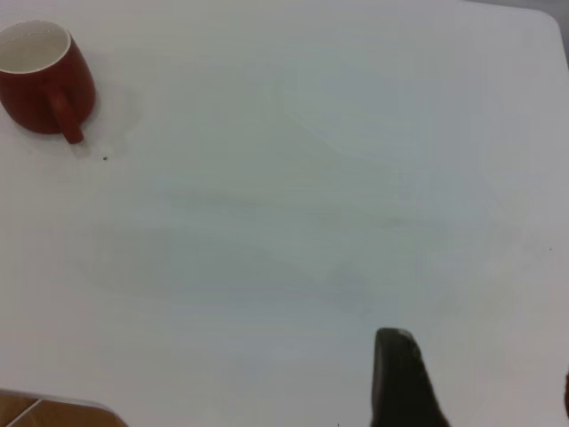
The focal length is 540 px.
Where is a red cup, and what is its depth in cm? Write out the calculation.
Location: (46, 80)
Endpoints: (47, 22), (47, 133)
Size in the image = 133 - 22 = 111 px
Real size: about 10.9 cm
Distance from the camera = focal length * real size / size in the image = 540 * 10.9 / 111 = 53.0 cm
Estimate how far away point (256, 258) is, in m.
0.50
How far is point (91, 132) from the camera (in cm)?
57.4
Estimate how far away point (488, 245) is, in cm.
51.6
